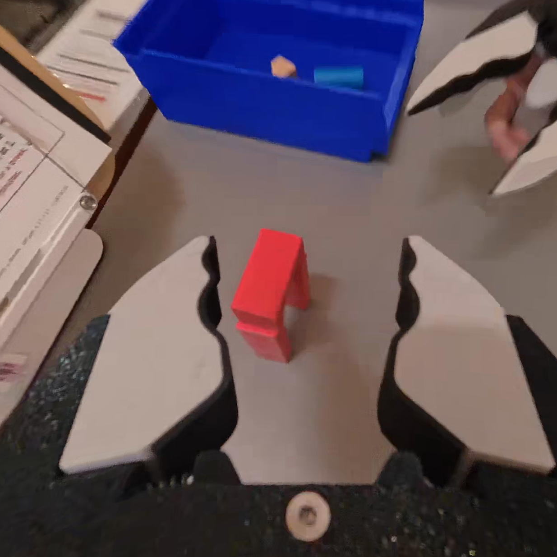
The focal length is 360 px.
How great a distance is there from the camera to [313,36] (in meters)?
0.489

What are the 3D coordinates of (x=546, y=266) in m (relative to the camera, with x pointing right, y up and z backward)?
(0.267, 0.013, -0.337)

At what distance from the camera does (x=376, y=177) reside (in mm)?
402

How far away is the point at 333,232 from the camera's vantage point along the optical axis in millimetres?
380

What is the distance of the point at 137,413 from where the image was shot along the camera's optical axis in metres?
0.070

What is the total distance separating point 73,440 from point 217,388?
2.5 cm

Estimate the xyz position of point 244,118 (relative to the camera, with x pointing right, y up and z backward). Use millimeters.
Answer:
(-36, 182, -411)

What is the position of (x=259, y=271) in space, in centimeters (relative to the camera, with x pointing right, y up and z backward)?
(-1.1, 0.5, -23.8)

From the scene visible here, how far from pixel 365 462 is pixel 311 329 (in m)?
0.118

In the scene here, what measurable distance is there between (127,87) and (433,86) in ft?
1.424

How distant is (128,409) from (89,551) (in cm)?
2.4

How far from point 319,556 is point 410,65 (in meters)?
0.481

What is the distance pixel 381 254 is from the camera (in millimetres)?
364

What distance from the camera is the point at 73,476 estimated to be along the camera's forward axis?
62 millimetres

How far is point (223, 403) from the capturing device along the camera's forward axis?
0.073 m

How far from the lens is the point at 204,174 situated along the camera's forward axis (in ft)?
1.408

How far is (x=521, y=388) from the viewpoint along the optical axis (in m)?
0.067
